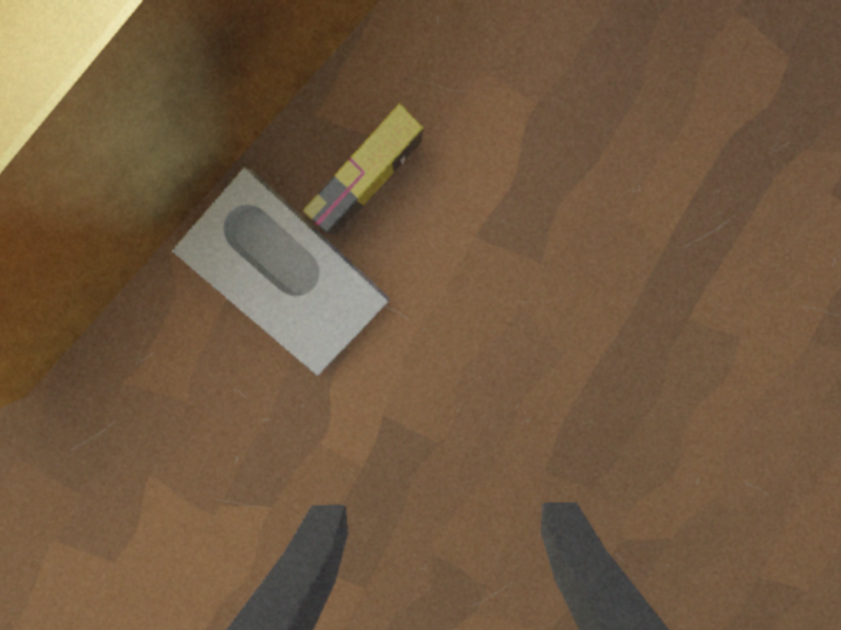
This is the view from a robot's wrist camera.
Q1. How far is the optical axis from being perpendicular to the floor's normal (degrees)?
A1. 81 deg.

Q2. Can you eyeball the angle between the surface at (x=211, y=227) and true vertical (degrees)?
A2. 90 deg.

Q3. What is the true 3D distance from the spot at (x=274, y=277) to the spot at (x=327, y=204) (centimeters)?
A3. 6.9 centimetres.

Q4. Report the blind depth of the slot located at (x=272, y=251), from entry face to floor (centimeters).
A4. 1.7 centimetres.

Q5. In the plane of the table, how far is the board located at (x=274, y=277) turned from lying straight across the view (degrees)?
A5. 44 deg.

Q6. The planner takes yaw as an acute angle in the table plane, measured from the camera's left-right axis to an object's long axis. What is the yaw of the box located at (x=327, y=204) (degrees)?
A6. 46 deg.

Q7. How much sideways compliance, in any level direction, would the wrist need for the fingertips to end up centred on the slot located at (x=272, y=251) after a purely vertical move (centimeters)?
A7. 10.8 centimetres.

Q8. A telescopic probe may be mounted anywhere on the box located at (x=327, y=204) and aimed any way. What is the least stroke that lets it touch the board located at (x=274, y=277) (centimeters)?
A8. 0.7 centimetres.

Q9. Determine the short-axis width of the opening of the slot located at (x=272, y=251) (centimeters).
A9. 2.9 centimetres.

